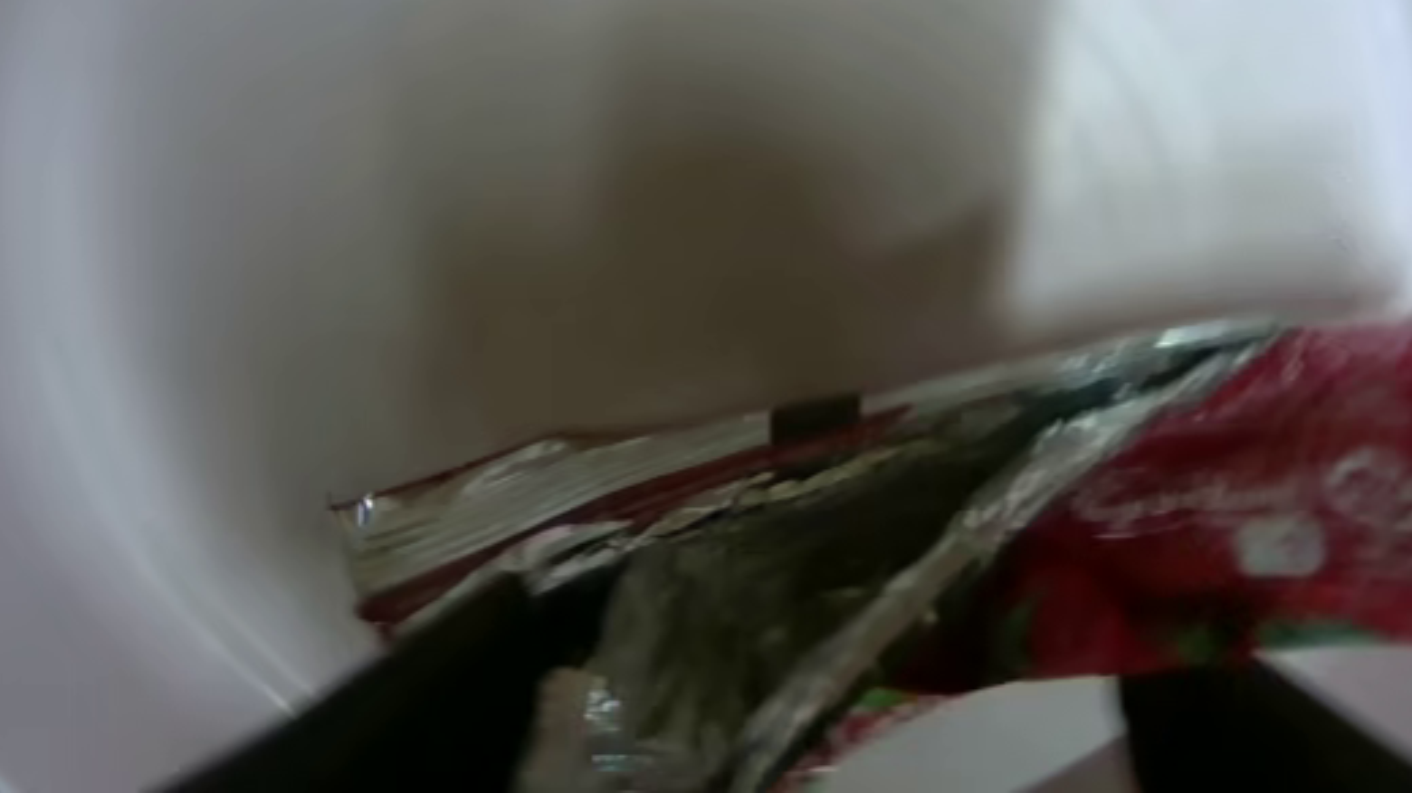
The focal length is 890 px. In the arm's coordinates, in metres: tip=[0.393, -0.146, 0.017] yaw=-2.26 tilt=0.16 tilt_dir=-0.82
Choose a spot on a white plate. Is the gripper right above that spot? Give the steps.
White plate: pixel (514, 126)
Spot straight below the gripper: (825, 619)
Gap right in the image ≈ -0.033 m
Gap up in the image ≈ 0.051 m
Image right, in the arm's axes = (cos(yaw), sin(yaw)) = (cos(-2.26), sin(-2.26)) = (-0.636, -0.772)
Image up, in the arm's axes = (-sin(yaw), cos(yaw)) = (0.772, -0.636)
Move = gap right × image right + gap up × image up = -0.033 × (-0.636, -0.772) + 0.051 × (0.772, -0.636) = (0.060, -0.007) m
Goal = tip + move = (0.393, -0.146) + (0.060, -0.007) = (0.453, -0.153) m
Length of the move = √(0.060² + (-0.007)²) = 0.060 m
Lined up (within 0.02 m)? 0.060 ≥ 0.02, so no
